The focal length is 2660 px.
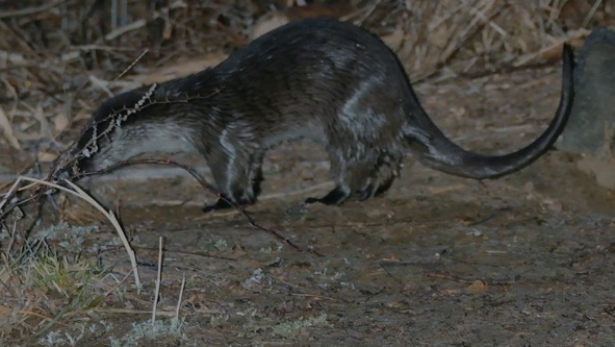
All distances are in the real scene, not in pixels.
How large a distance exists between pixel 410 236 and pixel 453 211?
641 millimetres

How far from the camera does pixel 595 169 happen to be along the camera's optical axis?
9850 millimetres

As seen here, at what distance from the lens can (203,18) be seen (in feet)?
50.0

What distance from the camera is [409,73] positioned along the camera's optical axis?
12.6m

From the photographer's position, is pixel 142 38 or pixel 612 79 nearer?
pixel 612 79

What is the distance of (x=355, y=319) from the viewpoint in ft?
22.9

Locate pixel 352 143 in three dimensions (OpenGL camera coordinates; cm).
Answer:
(17, 11, -984)

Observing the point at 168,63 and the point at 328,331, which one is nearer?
the point at 328,331

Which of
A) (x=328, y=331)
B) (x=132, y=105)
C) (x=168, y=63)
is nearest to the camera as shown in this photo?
(x=328, y=331)

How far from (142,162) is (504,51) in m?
5.37

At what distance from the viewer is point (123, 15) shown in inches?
643

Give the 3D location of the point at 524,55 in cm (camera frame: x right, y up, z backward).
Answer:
(102, 55, -1245)

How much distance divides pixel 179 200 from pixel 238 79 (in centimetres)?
53

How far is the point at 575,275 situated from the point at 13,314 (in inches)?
64.5

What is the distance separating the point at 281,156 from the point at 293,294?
149 inches

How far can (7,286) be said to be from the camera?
7.06 meters

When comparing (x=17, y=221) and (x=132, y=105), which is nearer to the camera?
(x=17, y=221)

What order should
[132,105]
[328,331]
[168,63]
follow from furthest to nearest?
[168,63]
[132,105]
[328,331]

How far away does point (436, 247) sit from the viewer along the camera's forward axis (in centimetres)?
834

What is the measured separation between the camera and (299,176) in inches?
417

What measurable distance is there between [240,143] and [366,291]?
2.72 m

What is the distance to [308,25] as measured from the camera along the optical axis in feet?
33.7

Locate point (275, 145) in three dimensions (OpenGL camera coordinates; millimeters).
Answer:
(-126, 110, -10422)
